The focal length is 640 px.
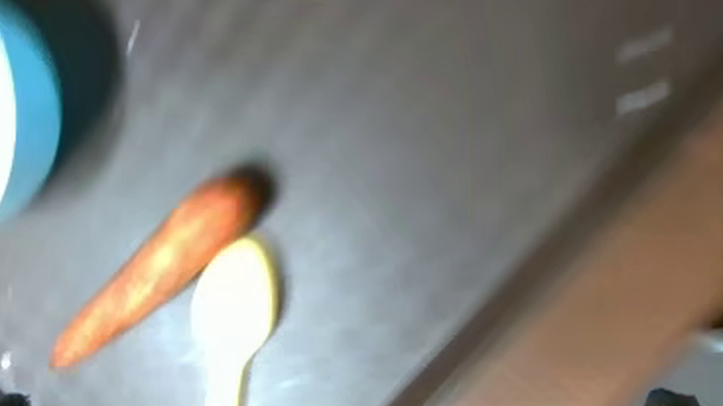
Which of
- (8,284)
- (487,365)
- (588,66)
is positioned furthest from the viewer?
(8,284)

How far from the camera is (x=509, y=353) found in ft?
0.848

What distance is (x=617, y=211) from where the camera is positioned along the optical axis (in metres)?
0.245

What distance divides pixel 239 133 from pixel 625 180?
0.151 meters

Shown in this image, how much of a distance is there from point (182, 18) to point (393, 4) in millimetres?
88

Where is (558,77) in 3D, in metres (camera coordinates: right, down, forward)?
(0.072, -0.046, 0.241)

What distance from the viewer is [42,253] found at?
0.287 meters

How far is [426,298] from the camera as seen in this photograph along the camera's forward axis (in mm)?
259

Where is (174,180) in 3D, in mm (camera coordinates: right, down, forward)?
(-81, -10, 272)

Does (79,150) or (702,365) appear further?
(79,150)

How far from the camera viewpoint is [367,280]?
26.3 cm

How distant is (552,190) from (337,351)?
109 millimetres

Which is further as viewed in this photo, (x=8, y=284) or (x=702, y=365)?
(x=8, y=284)

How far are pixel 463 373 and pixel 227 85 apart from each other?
0.153 m

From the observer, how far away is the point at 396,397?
0.873 feet

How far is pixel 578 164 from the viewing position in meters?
0.244

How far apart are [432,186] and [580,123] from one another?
59 mm

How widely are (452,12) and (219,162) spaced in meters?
0.111

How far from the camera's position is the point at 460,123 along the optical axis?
0.818 ft

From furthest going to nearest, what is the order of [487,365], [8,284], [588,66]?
[8,284]
[487,365]
[588,66]

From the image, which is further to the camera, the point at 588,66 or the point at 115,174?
the point at 115,174

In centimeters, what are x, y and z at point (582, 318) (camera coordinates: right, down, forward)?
(8.5, 4.5, 25.2)

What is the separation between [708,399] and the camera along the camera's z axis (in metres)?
0.245
